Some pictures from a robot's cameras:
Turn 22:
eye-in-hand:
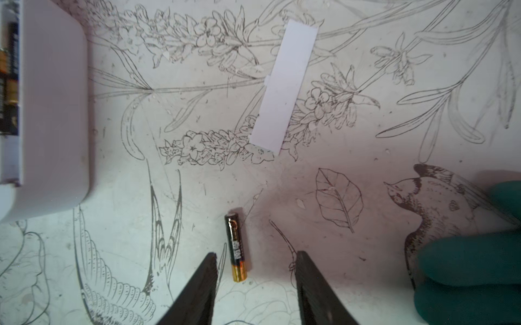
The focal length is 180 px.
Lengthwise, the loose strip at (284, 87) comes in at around 96 mm.
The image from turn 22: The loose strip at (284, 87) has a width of 24 mm.
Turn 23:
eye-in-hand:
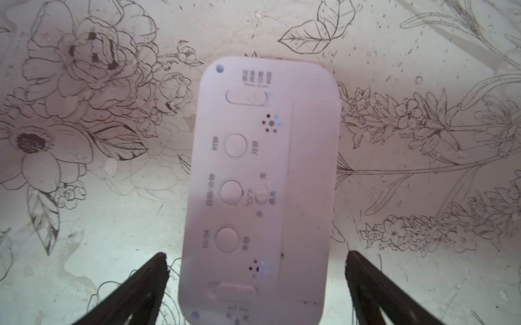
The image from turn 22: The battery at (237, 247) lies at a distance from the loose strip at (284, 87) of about 115 mm.
